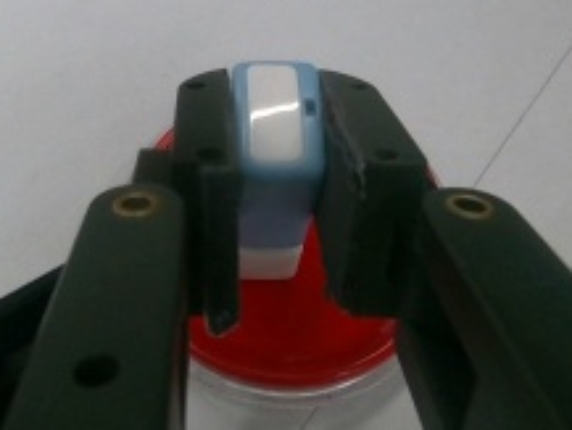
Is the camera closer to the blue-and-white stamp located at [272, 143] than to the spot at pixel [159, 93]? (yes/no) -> yes
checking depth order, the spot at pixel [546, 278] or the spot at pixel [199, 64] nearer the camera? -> the spot at pixel [546, 278]
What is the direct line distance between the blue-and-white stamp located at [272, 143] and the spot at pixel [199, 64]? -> approx. 8.0 centimetres
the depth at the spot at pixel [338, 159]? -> approx. 9.4 centimetres
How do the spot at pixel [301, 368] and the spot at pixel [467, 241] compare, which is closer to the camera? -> the spot at pixel [467, 241]
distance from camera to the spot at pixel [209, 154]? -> approx. 8.8 centimetres
